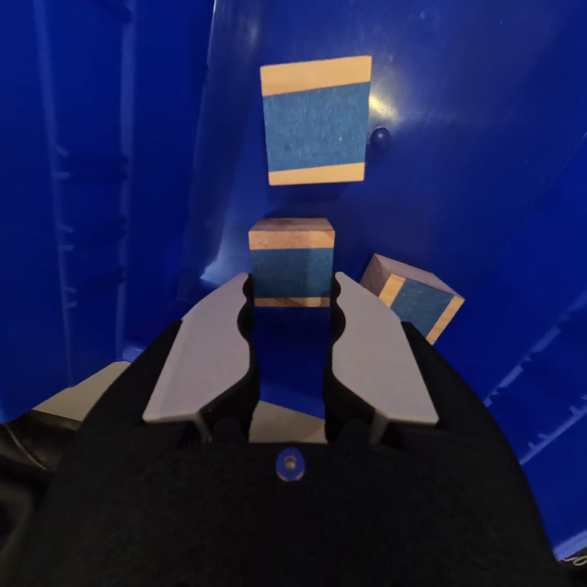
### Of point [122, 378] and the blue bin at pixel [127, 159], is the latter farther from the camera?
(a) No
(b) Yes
b

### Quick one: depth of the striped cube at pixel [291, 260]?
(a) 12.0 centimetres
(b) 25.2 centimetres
a

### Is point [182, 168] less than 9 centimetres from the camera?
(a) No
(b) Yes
a

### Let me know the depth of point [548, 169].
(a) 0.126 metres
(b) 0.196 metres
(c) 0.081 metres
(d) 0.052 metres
a

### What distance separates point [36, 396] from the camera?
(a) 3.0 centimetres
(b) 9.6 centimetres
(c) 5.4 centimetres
b

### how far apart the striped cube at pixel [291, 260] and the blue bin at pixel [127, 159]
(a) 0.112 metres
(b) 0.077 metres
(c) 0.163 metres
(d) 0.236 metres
b

